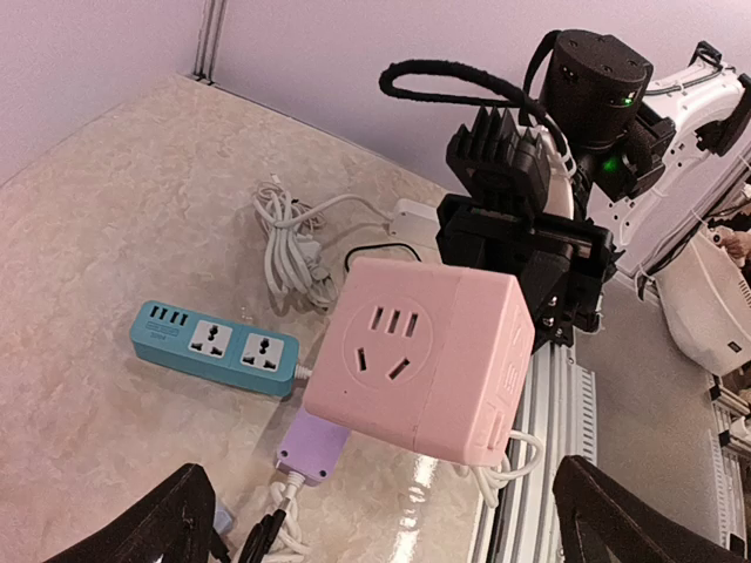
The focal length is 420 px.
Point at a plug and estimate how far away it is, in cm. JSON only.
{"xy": [420, 368], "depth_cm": 11.9}
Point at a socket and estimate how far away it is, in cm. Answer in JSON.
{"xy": [185, 340], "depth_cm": 33.9}
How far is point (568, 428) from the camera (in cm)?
47.7
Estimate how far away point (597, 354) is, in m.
0.590
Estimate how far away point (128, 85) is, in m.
0.563
